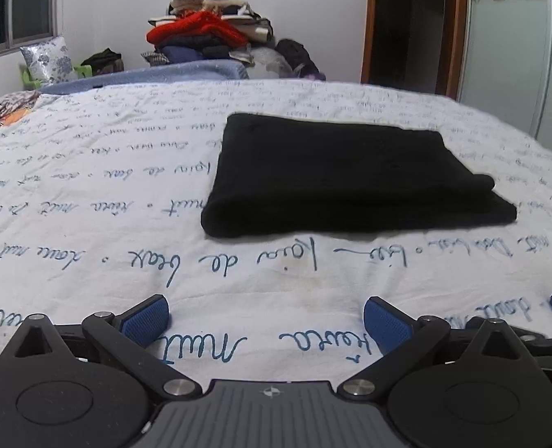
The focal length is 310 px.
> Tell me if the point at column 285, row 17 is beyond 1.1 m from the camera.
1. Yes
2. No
1
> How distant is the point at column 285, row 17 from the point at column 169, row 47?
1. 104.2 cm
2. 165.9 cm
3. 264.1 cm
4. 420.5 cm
1
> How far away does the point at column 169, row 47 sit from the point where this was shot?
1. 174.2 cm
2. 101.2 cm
1
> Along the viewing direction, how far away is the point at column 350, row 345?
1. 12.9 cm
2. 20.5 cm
1
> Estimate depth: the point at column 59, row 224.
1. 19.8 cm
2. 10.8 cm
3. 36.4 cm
1
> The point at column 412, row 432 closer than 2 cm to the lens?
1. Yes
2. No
2
